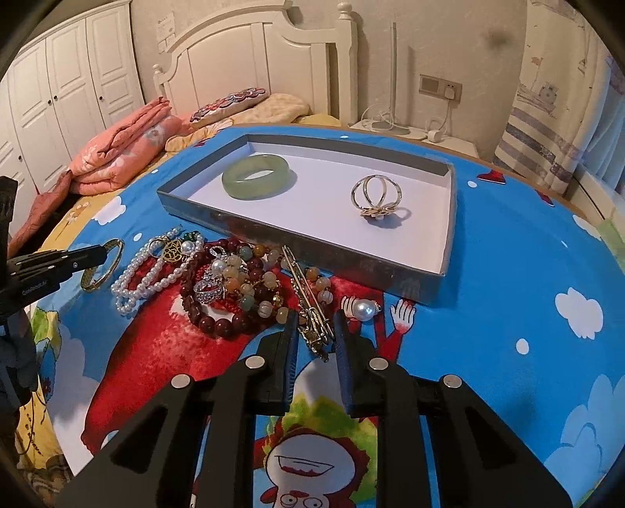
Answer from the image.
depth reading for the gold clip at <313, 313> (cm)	13
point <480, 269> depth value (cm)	16
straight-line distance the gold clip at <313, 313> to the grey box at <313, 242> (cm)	5
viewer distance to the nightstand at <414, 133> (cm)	78
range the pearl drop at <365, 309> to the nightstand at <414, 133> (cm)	90
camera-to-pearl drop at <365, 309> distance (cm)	14
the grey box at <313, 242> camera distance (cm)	15
